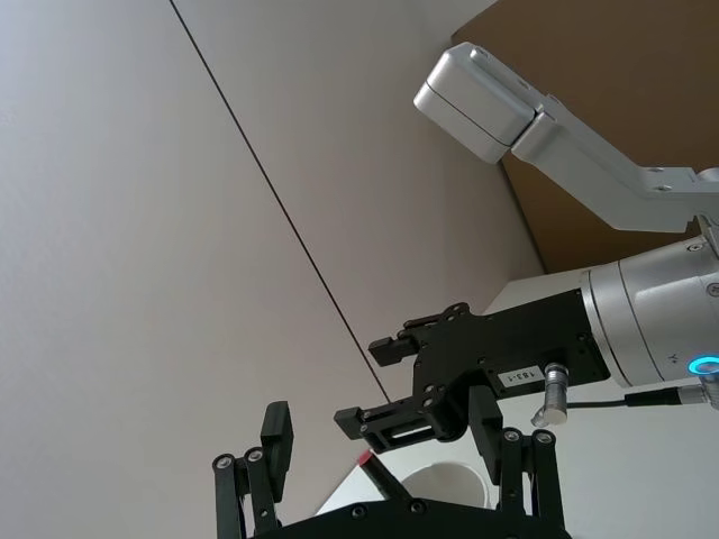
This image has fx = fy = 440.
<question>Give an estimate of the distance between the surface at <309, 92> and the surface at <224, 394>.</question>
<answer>Approximately 0.454 metres.</answer>
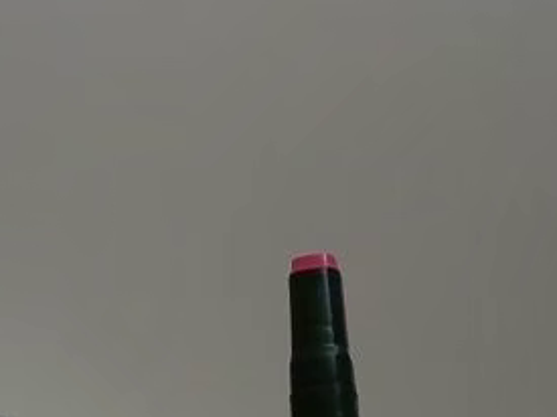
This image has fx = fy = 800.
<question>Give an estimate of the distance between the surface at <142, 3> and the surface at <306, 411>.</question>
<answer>Approximately 0.393 metres.</answer>
